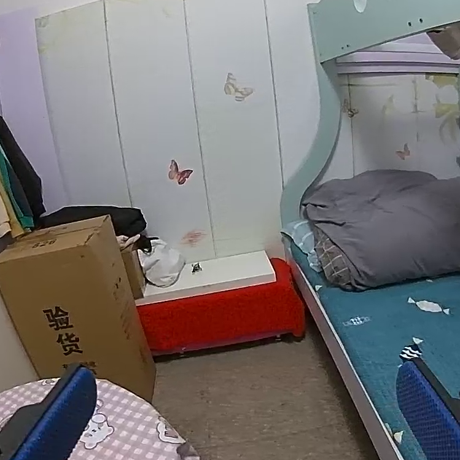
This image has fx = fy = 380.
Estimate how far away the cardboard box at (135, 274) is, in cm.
179.6
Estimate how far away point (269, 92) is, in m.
1.786
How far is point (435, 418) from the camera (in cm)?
8.7
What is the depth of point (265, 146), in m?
1.890
